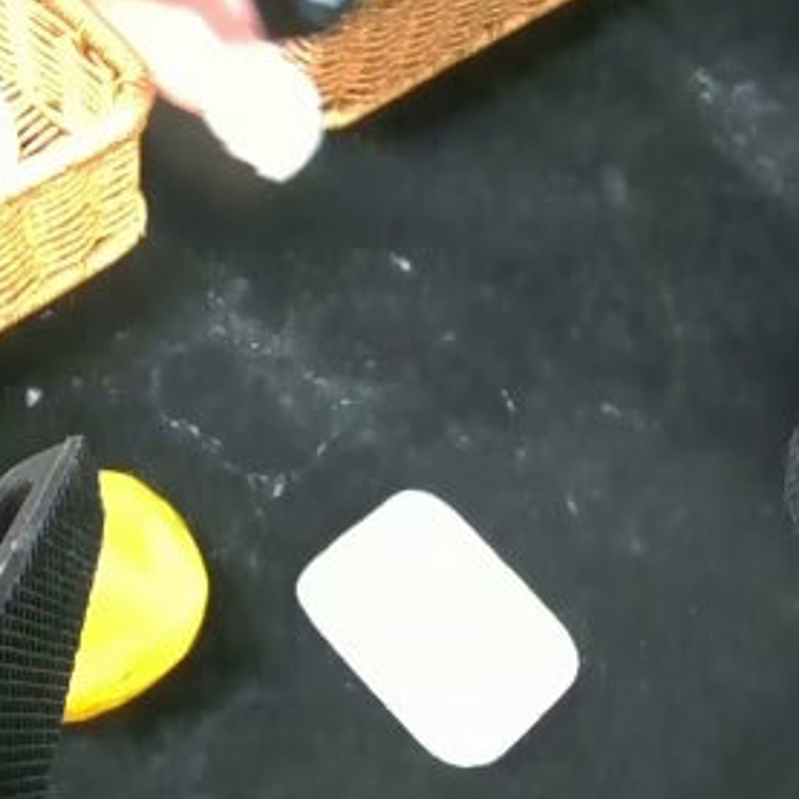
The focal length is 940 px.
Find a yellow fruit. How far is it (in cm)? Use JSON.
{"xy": [145, 610], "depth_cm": 26.2}
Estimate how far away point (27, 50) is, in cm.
34.7
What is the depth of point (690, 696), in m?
0.330
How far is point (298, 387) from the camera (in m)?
0.352
